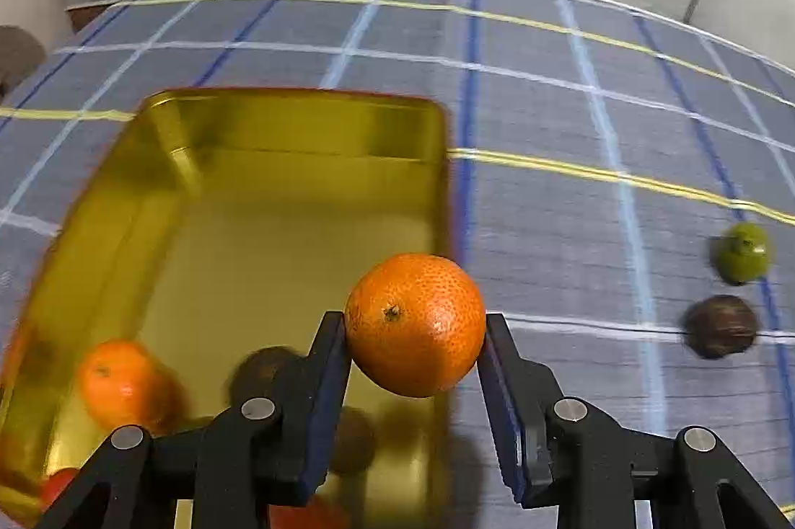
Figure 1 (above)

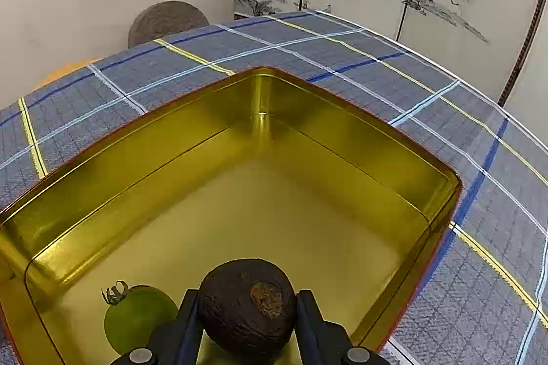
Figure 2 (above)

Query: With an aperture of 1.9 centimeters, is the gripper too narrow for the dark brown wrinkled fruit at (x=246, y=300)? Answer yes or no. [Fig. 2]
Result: yes
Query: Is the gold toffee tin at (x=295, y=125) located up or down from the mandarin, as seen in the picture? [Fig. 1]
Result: up
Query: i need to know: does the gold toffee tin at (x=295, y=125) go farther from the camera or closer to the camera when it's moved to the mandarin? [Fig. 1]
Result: closer
